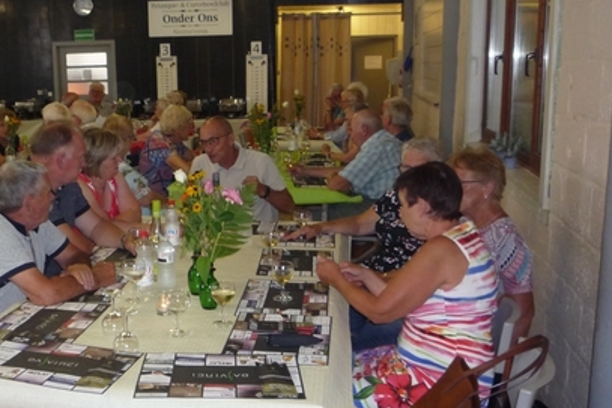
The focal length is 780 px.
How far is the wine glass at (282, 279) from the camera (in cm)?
270.6
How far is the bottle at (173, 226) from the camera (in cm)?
358.8
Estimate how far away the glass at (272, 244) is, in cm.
317.3
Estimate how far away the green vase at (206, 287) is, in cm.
261.9
